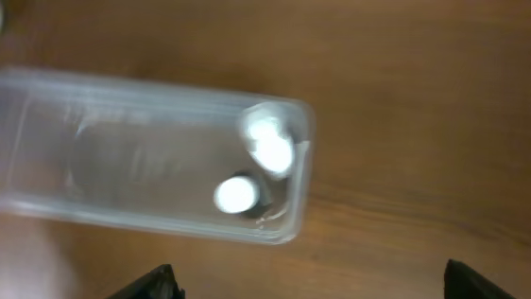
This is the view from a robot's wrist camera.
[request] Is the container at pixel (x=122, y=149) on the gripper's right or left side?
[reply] left
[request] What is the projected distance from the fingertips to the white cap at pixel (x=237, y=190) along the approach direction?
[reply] Approximately 16.5 cm.
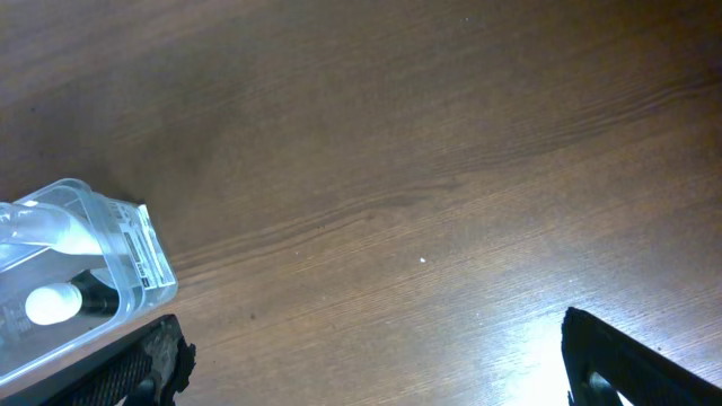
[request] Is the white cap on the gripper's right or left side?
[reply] left
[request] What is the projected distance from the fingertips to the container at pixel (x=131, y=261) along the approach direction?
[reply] Approximately 20.4 cm.
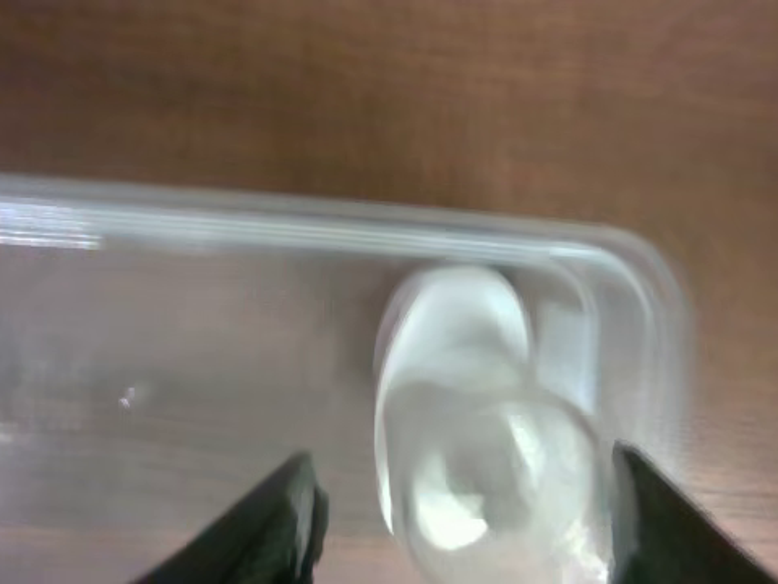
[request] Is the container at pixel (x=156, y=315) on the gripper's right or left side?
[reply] left
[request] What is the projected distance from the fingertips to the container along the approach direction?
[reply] Approximately 10.8 cm.
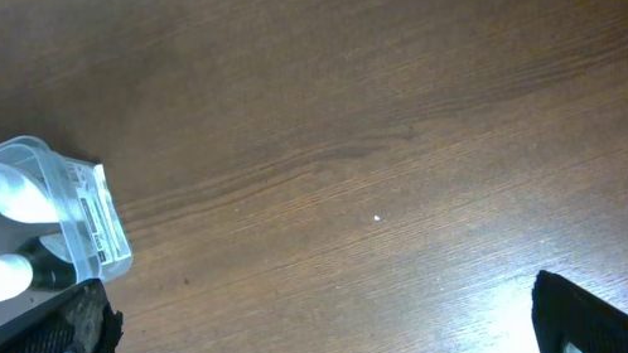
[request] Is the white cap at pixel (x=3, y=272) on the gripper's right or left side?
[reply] left
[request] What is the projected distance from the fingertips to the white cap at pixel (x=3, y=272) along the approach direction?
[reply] Approximately 15.0 cm.
